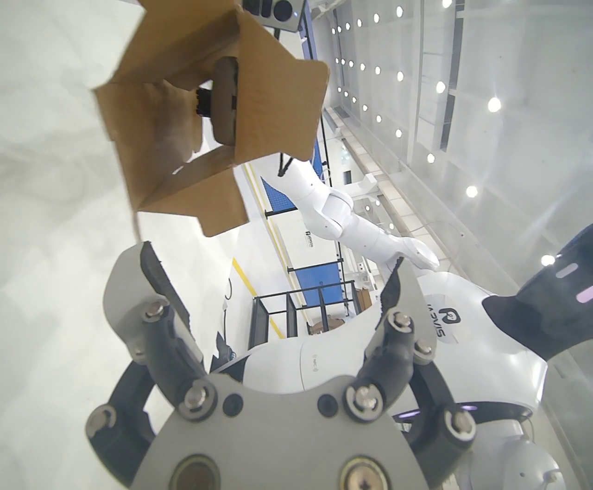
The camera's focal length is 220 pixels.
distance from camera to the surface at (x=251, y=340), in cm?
217 cm
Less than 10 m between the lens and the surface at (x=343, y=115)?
yes
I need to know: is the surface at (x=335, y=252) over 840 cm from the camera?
no
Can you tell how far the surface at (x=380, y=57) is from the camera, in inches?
195 in
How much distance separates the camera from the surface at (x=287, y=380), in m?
0.53 m
